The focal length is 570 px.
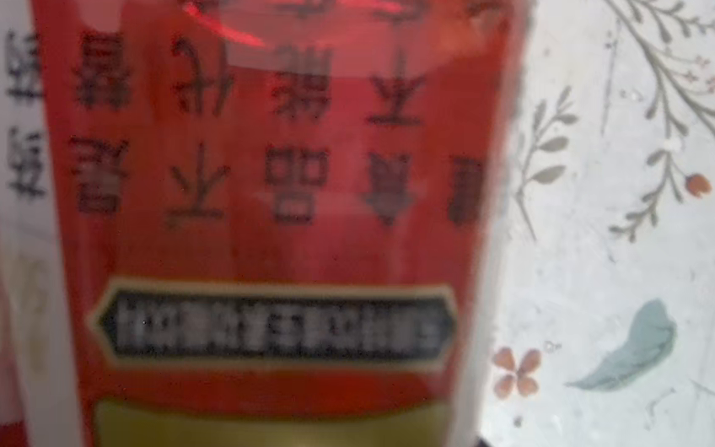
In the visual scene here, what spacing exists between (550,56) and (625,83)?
1.9 cm

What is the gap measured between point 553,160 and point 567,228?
15 millimetres

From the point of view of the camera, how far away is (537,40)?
0.138 m

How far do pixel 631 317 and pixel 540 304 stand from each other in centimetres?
2.3

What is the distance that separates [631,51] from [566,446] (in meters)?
0.086

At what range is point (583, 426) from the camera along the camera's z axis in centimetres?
16.1

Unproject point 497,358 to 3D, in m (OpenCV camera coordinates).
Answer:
(0.028, 0.027, 0.150)

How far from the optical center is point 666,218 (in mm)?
158

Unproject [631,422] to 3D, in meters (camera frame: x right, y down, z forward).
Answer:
(0.058, 0.040, 0.166)

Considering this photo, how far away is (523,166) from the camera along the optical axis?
14.3cm

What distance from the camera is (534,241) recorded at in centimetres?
14.7

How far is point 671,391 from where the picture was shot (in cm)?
16.8

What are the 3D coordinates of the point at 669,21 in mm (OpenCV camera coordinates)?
(67, -44, 148)

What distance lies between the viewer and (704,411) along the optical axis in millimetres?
172

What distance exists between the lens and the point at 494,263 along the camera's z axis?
0.142m

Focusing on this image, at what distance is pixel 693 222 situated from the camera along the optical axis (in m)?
0.161
